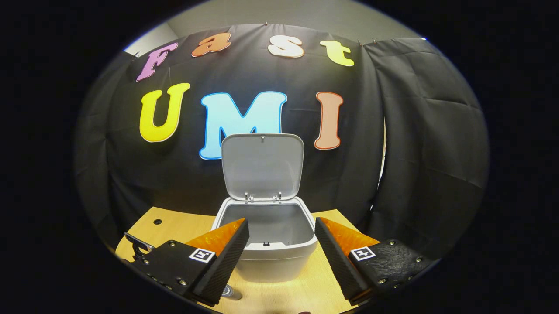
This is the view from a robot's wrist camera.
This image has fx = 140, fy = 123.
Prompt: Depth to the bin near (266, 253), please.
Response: approx. 18.7 centimeters

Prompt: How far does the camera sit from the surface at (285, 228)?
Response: approx. 39.1 centimeters

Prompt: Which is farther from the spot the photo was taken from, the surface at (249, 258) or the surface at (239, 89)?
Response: the surface at (239, 89)

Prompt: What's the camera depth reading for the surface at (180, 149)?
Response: approx. 48.0 centimeters

